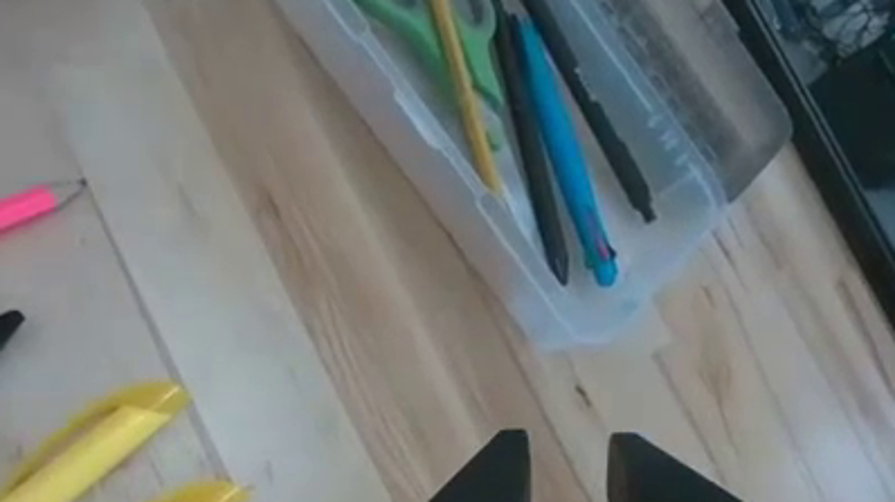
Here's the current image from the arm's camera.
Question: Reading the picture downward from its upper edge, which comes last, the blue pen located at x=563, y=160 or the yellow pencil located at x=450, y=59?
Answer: the blue pen

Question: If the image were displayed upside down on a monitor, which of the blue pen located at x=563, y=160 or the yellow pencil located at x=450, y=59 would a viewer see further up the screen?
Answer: the blue pen

